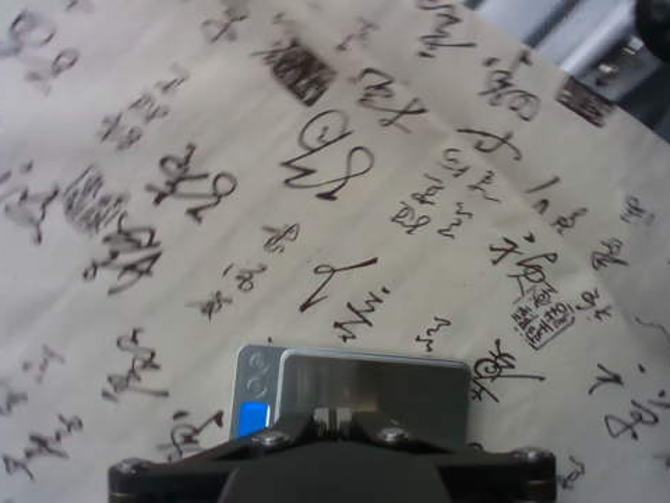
1. Measure point <36, 464> to point <23, 111>, straight line. I need it in cm. Return JSON.
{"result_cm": 18.4}
2. please estimate depth for point <418, 407>
I need it in cm. Return JSON.
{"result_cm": 33.5}
3. How far does point <240, 261> lie from the point of view of this shot in cm? Return JSON.
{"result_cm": 34.3}
4. Is point <109, 206> less than 22 cm out from the lens? Return JSON.
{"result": false}
5. What's the z-distance of point <131, 390> from the camera in cm? Return JSON.
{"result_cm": 33.6}
6. Report the depth value at point <514, 62>. I need it in cm. Return JSON.
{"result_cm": 35.7}
7. Point <23, 111> — depth in cm? Return JSON.
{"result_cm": 33.6}
